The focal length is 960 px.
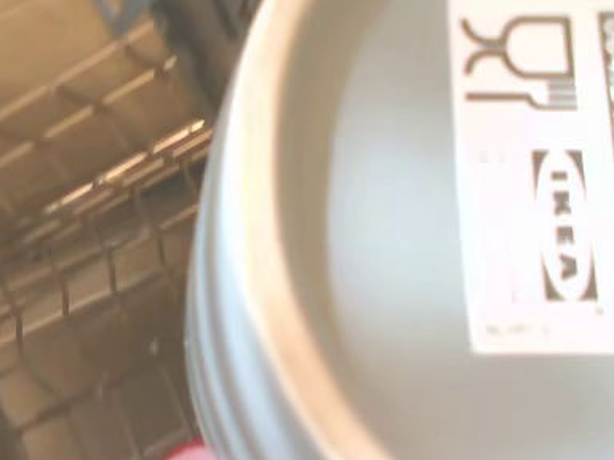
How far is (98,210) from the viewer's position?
1.818 ft

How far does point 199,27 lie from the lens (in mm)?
312

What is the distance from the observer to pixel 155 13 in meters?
0.292

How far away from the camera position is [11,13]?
476 mm

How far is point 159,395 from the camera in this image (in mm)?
545

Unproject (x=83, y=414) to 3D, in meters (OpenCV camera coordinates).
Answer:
(-0.128, 0.106, 0.546)

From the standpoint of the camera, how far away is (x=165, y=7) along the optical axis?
29.9 centimetres

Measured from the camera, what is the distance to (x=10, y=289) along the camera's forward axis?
0.555 m

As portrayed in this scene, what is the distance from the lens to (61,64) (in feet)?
1.791

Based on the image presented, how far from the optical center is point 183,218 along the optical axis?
0.553 metres
